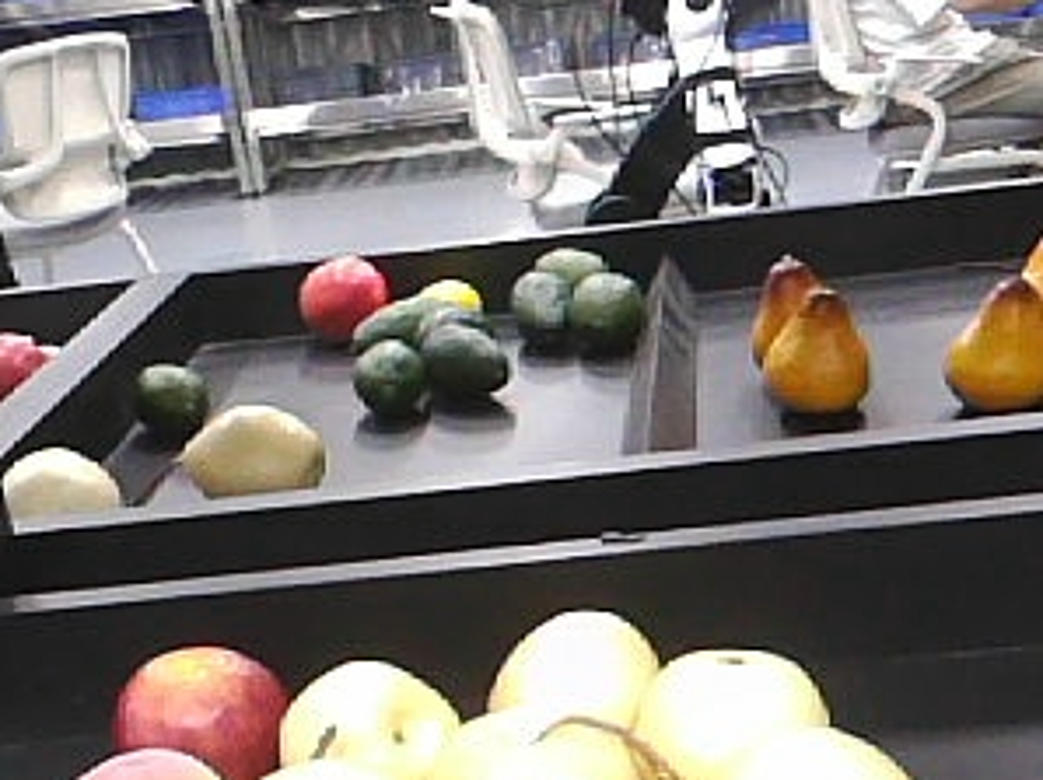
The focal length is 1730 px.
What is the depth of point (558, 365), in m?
1.429
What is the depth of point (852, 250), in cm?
158.9
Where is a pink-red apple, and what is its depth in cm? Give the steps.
Location: (348, 288)
Opposite edges: (310, 326), (367, 264)
Span in pixels = sqrt((367 - 310)^2 + (326 - 264)^2) = 84 px
True span ≈ 7.6 cm
Depth = focal length * true span / span in pixels = 1730 * 7.6 / 84 = 156.5 cm
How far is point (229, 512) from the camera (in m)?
0.940
